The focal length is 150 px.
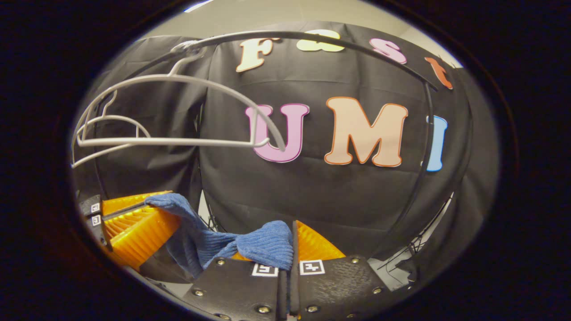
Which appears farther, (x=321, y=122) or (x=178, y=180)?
(x=178, y=180)

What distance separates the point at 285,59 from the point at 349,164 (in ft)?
2.130

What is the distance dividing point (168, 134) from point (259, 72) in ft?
2.018

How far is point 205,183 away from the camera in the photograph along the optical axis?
803 mm

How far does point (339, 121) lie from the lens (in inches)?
19.92

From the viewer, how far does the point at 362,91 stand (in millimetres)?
448

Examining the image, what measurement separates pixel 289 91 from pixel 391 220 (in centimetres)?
87.7

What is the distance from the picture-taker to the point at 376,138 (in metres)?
0.475

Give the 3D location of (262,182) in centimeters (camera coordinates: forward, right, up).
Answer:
(68.5, -12.0, -10.2)

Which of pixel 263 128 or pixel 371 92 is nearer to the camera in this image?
pixel 371 92

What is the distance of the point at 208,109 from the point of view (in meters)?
0.689

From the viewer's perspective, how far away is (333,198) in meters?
0.599

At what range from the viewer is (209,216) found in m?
0.845

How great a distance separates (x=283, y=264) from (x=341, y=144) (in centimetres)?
53.5

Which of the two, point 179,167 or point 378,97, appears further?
point 179,167

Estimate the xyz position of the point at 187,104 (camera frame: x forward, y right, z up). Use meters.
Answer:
(0.591, -0.562, 0.384)

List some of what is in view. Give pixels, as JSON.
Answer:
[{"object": "blue cloth", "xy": [214, 245]}, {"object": "bare hanger", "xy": [178, 111]}]

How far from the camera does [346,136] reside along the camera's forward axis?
51.3cm
